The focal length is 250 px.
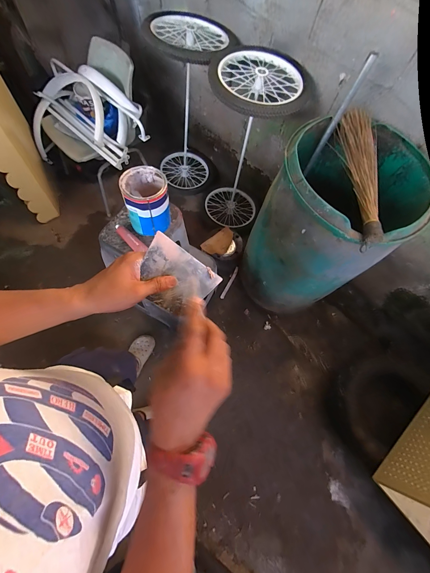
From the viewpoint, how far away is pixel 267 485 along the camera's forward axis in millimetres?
1254

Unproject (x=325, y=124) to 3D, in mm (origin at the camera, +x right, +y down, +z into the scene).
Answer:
(440, -644, 997)

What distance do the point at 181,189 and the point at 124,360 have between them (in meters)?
1.41

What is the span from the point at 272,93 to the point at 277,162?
50.6cm

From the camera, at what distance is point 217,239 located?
1.61 meters

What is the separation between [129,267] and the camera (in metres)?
0.36

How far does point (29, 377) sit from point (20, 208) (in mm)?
1823

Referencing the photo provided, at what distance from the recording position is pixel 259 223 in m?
1.18

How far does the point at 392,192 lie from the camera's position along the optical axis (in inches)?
41.37

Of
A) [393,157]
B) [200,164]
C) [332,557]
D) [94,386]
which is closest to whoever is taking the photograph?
[94,386]

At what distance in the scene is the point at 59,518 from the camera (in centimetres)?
22.5

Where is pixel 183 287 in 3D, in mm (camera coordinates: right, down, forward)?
(-53, 1, 425)

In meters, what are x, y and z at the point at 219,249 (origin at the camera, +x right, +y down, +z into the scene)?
(0.030, -0.237, 1.595)

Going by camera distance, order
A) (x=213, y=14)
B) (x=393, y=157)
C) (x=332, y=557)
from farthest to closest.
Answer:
(x=213, y=14) → (x=332, y=557) → (x=393, y=157)

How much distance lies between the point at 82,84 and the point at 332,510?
2533mm

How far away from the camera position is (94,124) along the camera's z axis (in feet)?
4.67

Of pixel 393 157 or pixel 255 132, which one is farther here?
pixel 255 132

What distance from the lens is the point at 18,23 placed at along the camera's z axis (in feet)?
4.05

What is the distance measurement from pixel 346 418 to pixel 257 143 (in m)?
1.68

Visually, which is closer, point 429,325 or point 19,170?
point 19,170

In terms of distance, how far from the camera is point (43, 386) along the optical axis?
1.065ft

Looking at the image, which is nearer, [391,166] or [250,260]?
[391,166]

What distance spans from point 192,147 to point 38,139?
1031 mm
